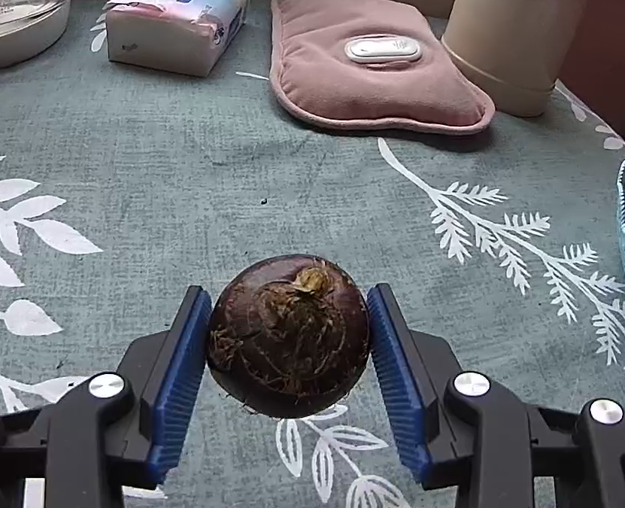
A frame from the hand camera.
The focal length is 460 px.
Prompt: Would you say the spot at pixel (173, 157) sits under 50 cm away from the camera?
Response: yes

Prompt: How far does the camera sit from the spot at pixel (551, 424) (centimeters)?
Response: 7.8

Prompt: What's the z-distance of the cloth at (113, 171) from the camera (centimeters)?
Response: 24.5

